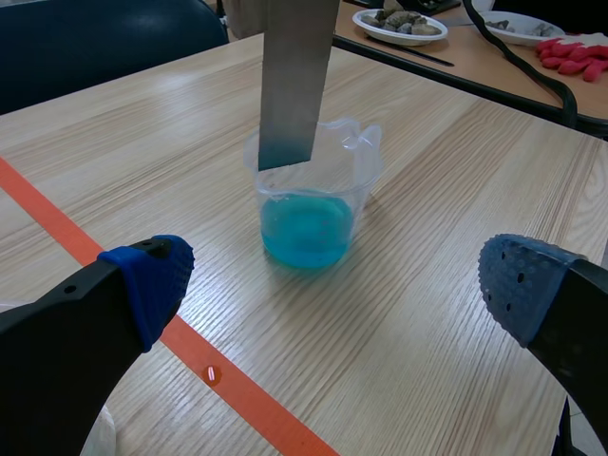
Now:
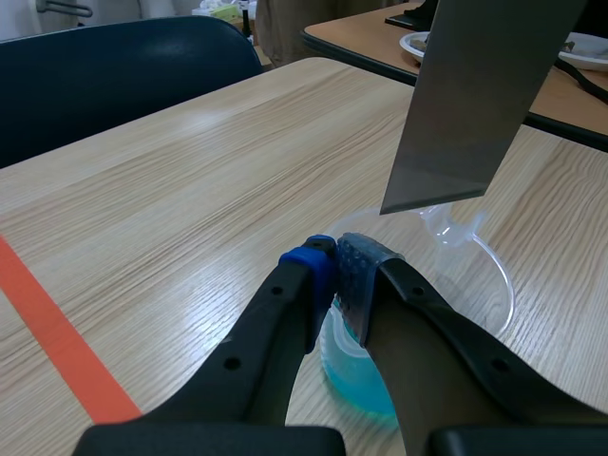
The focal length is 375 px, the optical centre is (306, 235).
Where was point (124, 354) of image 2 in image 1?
[114, 238]
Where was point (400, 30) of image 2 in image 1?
[354, 8]
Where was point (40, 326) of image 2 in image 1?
[47, 221]
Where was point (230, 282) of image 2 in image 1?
[195, 194]
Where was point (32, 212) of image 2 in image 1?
[32, 147]
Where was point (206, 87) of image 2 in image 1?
[178, 55]
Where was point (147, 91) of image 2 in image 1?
[125, 56]
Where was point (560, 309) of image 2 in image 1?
[448, 211]
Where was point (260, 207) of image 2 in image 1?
[222, 144]
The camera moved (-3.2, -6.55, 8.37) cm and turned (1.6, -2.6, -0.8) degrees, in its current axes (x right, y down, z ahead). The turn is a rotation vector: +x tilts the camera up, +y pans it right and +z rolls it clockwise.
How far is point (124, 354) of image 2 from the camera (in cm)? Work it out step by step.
Match in image 1: (114, 238)
Lens distortion: small
Without the rotation = (114, 238) rotated by (-1.6, 2.6, 0.8) degrees = (135, 246)
Parallax in y = 246 - 354 = -108 px
Pixels from centre = 246 - 235 = 11 px
Depth = (focal length × move down - pixels from centre × move ahead) / parallax = (375 × (-6.55) - 11 × 8.37) / (-108) = (-2456.25 - 92.07) / (-108) = -2548.32 / (-108) = 23.6 cm
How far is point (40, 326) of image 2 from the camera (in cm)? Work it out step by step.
Match in image 1: (47, 221)
Lens distortion: small
Without the rotation = (47, 221) rotated by (-1.6, 2.6, 0.8) degrees = (72, 228)
Parallax in y = 228 - 326 = -98 px
Pixels from centre = 228 - 235 = -7 px
Depth = (focal length × move down - pixels from centre × move ahead) / parallax = (375 × (-6.55) - (-7) × 8.37) / (-98) = (-2456.25 - (-58.59)) / (-98) = -2397.66 / (-98) = 24.5 cm
